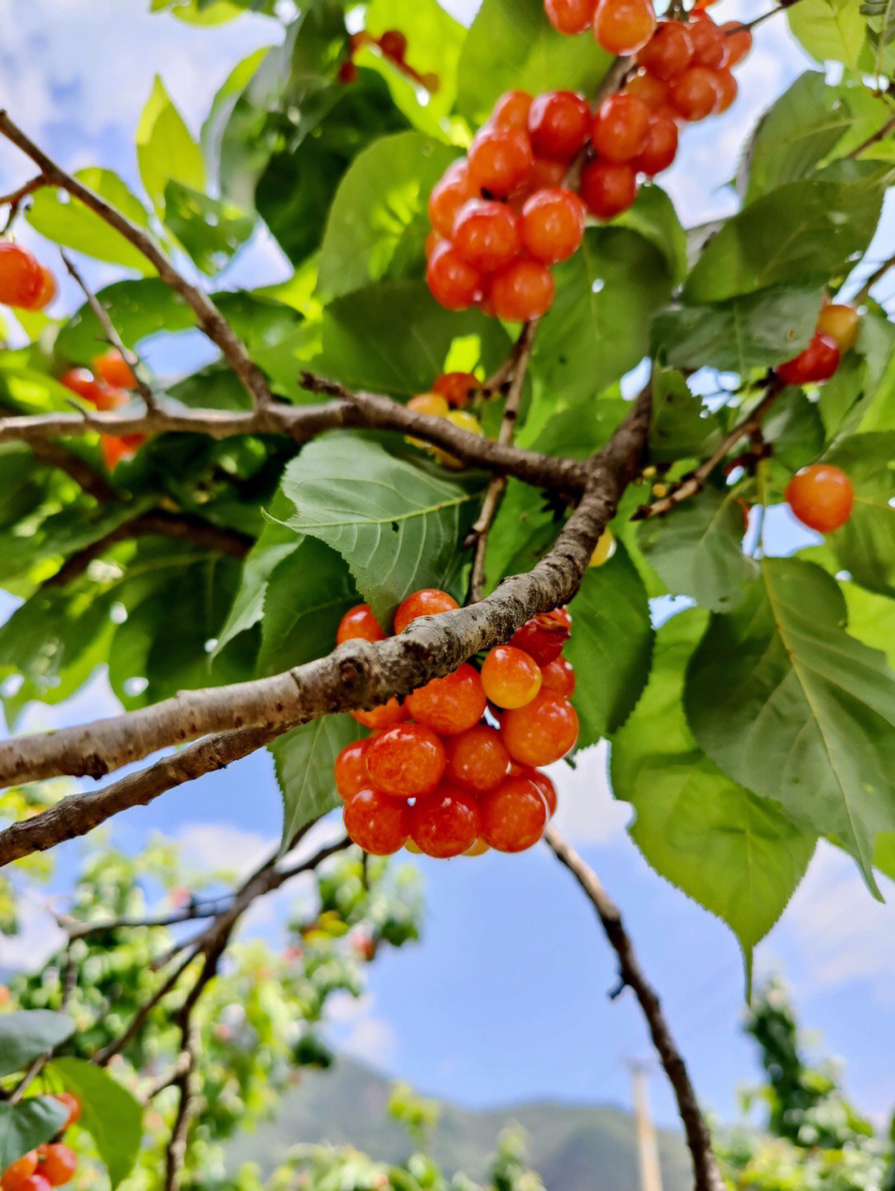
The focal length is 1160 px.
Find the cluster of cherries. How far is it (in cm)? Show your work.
Location: (461, 743)
Endpoints: (370, 850), (568, 615)
Apparent span = √((568 − 370)² + (850 − 615)²) = 307 px
Actual span ≈ 6.7 cm
Distance = focal length × actual span ÷ apparent span = 1160 × 6.7 ÷ 307 = 25.3 cm
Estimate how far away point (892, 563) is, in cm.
34.9
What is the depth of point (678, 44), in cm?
34.7
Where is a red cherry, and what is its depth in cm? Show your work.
Location: (540, 729)
Endpoints: (507, 748), (573, 710)
Apparent span = √((573 − 507)² + (748 − 710)²) = 76 px
Actual span ≈ 1.7 cm
Distance = focal length × actual span ÷ apparent span = 1160 × 1.7 ÷ 76 = 25.9 cm
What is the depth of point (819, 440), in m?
0.339
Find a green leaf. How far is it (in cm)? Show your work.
Location: (703, 806)
Endpoints: (660, 628), (750, 967)
Apparent span = √((750 − 660)² + (967 − 628)²) = 351 px
Actual span ≈ 10.4 cm
Distance = focal length × actual span ÷ apparent span = 1160 × 10.4 ÷ 351 = 34.4 cm
